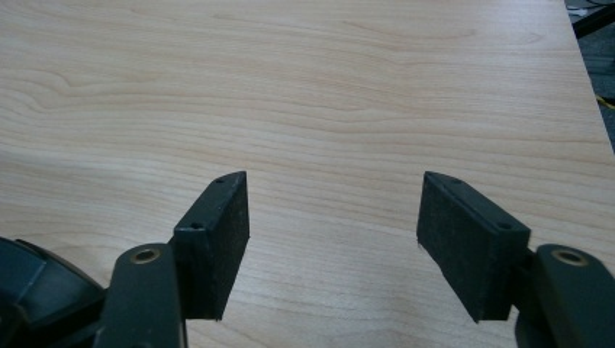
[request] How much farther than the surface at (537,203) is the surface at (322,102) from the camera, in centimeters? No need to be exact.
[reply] The range offset of the surface at (322,102) beyond the surface at (537,203) is 5 centimeters.
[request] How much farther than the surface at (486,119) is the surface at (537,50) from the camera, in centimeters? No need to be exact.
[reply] The range offset of the surface at (537,50) beyond the surface at (486,119) is 3 centimeters.
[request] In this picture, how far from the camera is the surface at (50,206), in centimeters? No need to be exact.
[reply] The estimated depth of the surface at (50,206) from the camera is 18 centimeters.
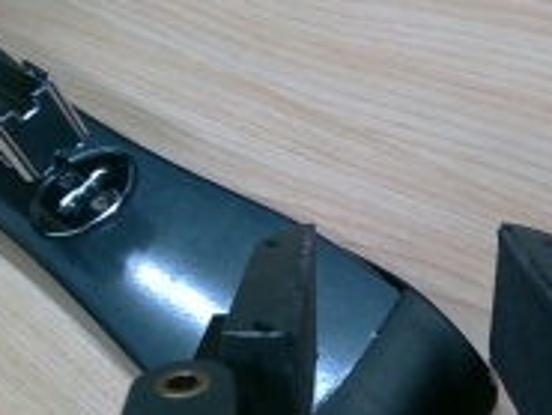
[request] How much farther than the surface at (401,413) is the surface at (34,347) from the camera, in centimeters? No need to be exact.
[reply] The range offset of the surface at (34,347) beyond the surface at (401,413) is 4 centimeters.
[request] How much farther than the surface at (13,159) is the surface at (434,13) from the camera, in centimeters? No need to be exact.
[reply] The range offset of the surface at (434,13) beyond the surface at (13,159) is 5 centimeters.
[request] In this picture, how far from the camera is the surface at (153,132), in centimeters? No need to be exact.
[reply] The estimated depth of the surface at (153,132) from the camera is 20 centimeters.
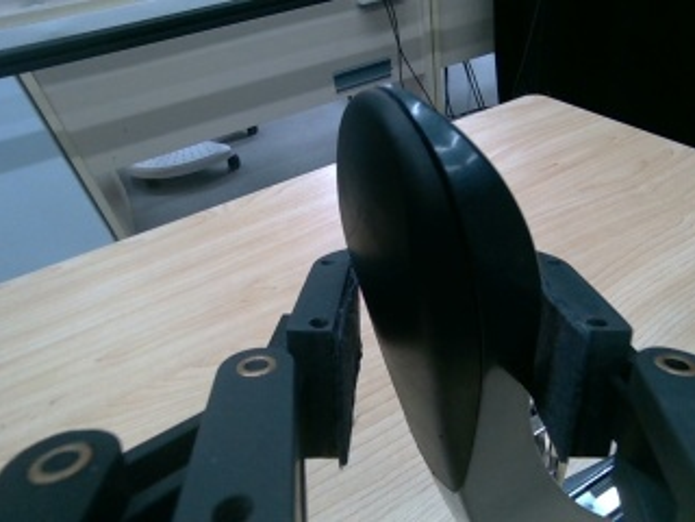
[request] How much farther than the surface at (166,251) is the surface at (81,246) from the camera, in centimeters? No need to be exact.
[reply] The range offset of the surface at (81,246) beyond the surface at (166,251) is 91 centimeters.
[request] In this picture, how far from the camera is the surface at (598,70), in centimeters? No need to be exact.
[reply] The estimated depth of the surface at (598,70) from the camera is 135 centimeters.
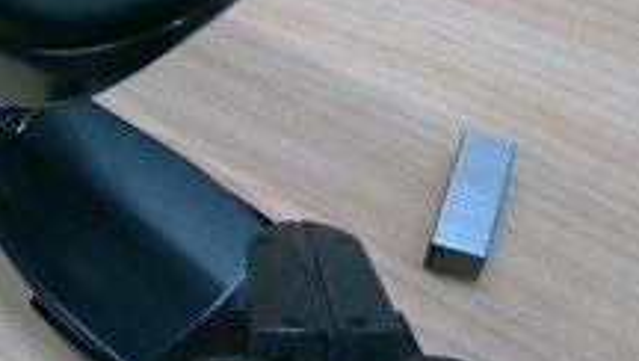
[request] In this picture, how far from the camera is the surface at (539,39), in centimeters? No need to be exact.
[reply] The estimated depth of the surface at (539,39) from the camera is 20 centimeters.
